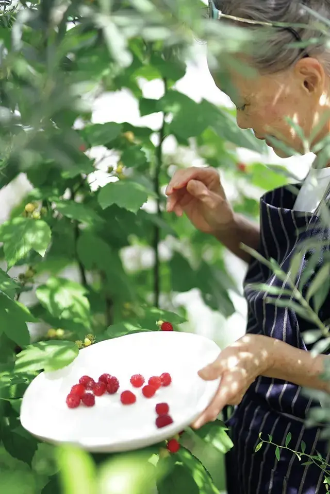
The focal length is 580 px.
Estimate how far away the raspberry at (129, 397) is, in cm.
96.8
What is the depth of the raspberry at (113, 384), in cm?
99.9
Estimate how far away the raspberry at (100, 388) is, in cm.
98.7
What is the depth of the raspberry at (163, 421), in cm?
85.6
